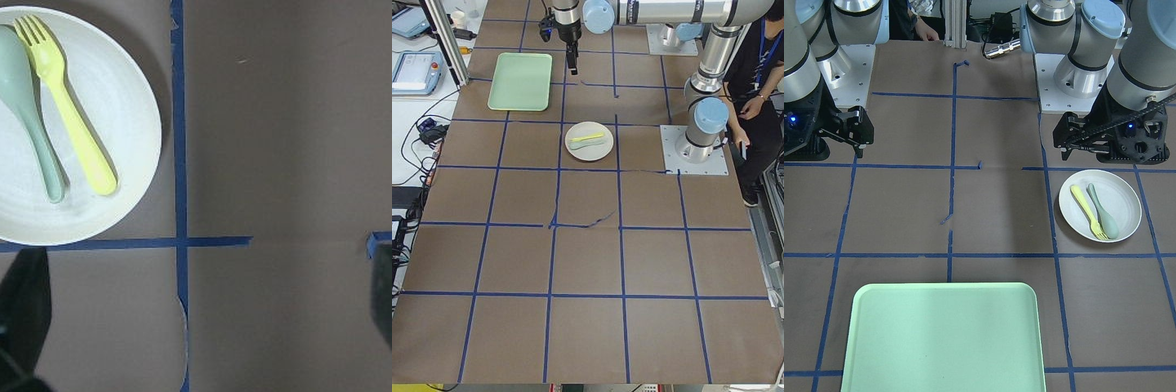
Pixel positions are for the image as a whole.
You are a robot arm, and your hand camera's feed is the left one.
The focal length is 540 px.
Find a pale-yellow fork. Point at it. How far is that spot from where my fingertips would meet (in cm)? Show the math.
Where the fingertips would meet: at (209, 258), depth ≈ 15.9 cm
Pale-yellow fork: at (67, 119), depth ≈ 43.3 cm
Ahead = object depth - fingertip depth = 43.3 - 15.9 = 27.4 cm
Right of the fingertips ≈ -9.4 cm
Down from the fingertips ≈ -4.5 cm
Straight-line distance = sqrt(ahead^2 + right^2 + down^2) = sqrt(27.4^2 + (-9.4)^2 + (-4.5)^2) = 29.3 cm
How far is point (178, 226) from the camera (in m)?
0.48
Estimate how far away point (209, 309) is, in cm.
51.1
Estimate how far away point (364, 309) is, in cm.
51.0
